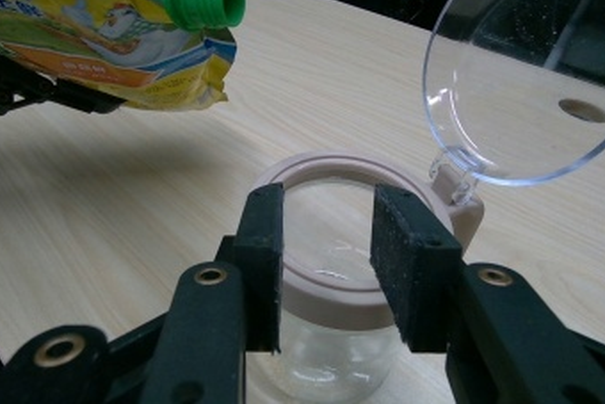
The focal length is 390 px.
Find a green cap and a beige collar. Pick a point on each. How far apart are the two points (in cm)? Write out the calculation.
Green cap: at (203, 0), depth ≈ 11.8 cm
Beige collar: at (337, 292), depth ≈ 12.4 cm
Offset in the image plane ≈ 10.0 cm
Depth offset = 12.4 - 11.8 = 0.6 cm
Total distance = √(offset in the image plane² + depth offset²) = √(10.0² + 0.6²) = 10.0 cm
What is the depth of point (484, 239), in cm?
26.7
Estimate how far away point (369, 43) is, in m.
0.514
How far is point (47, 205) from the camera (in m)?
0.266
